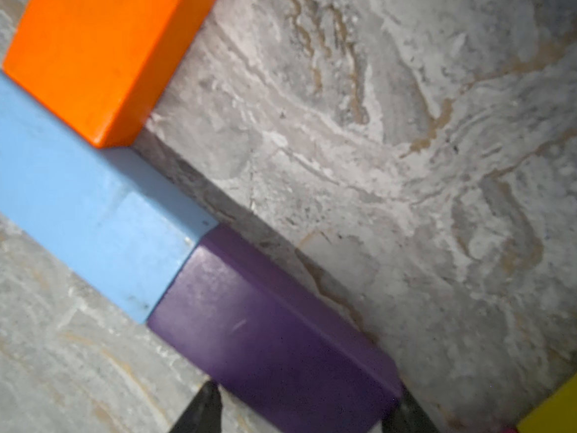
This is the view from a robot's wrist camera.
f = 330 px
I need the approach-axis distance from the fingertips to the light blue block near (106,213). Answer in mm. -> Approximately 8 millimetres.
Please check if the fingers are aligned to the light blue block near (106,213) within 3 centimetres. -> no
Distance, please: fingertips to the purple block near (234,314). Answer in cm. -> Close to 3.5 centimetres.
